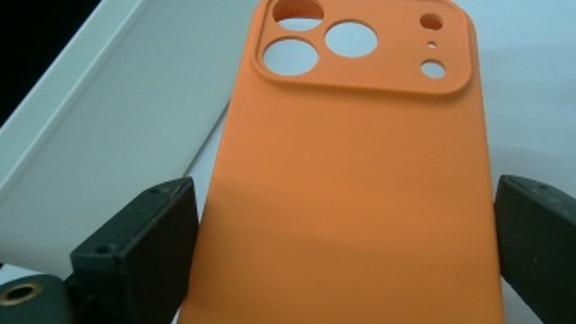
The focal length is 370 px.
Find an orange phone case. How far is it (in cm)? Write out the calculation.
Position in the image: (342, 312)
Endpoints: (206, 205), (491, 205)
Apparent size = 491 - 206 = 285 px
Real size ≈ 6.9 cm
Depth = focal length * real size / apparent size = 370 * 6.9 / 285 = 9.0 cm
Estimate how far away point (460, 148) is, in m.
0.095
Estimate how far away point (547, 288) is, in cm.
7.6
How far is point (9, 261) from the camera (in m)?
0.218
